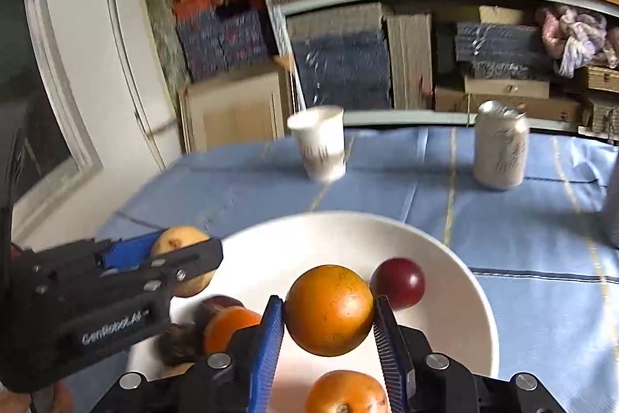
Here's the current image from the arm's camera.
**Question:** how far and which way, in camera directions (left/right, up/down, forward/back), is the paper cup @ <318, 128> from the round tan fruit @ <345, 401>?
**Answer:** 22 mm to the left, 206 mm up, 215 mm forward

**Question:** Is the paper cup @ <318, 128> narrow enough to fit between fingers with a 90 mm opening? Reply YES or NO.
**Answer:** YES

